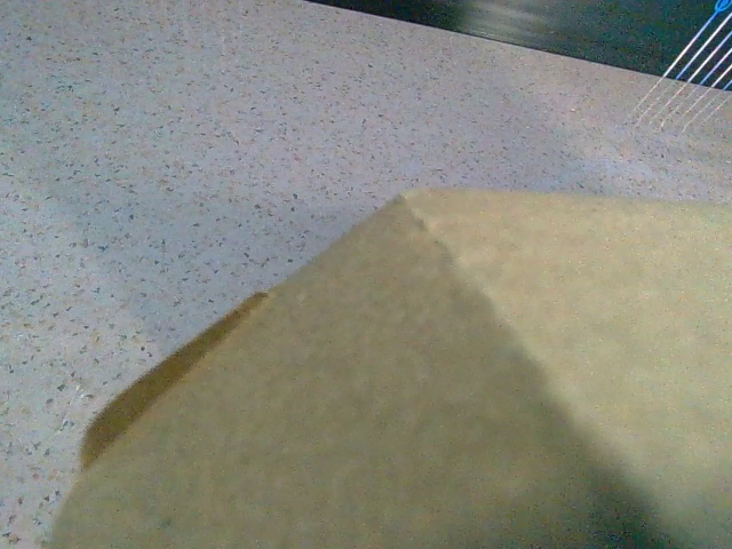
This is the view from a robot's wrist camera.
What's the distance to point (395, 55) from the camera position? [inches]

16.7 in

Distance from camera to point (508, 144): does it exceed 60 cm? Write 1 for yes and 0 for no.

0

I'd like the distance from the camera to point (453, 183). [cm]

34.0 cm

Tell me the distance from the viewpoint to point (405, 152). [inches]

13.6 in

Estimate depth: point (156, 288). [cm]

23.7 cm

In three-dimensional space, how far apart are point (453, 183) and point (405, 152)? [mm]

45 mm

